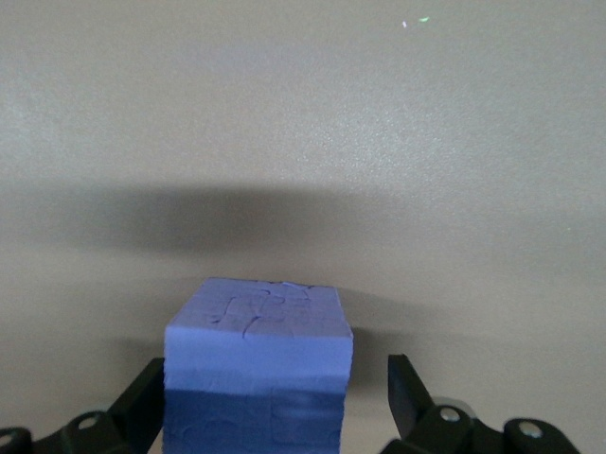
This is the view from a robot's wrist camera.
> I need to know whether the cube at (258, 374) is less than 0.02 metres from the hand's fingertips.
No
